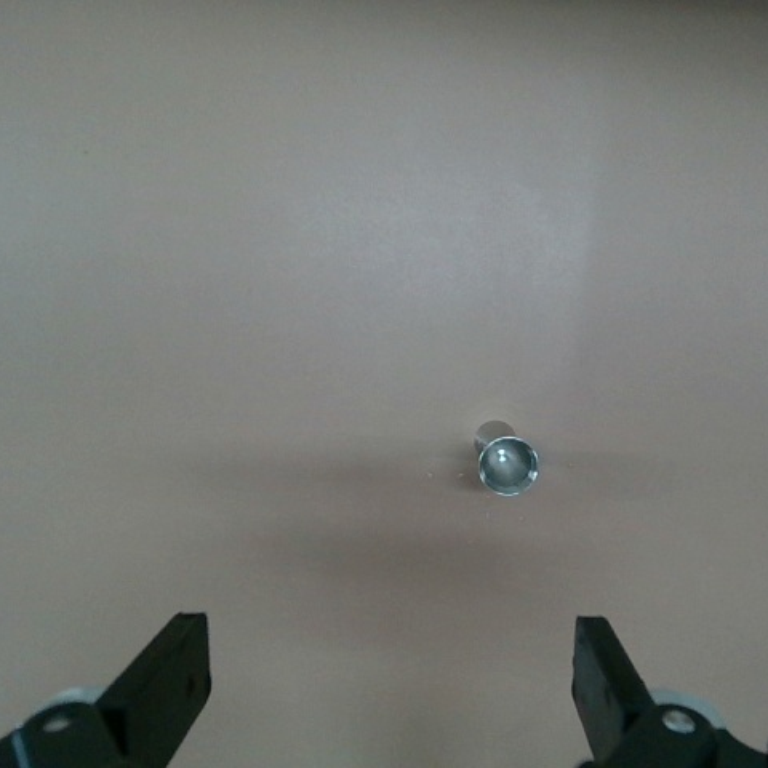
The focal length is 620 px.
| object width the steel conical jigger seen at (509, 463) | 2.8 inches |
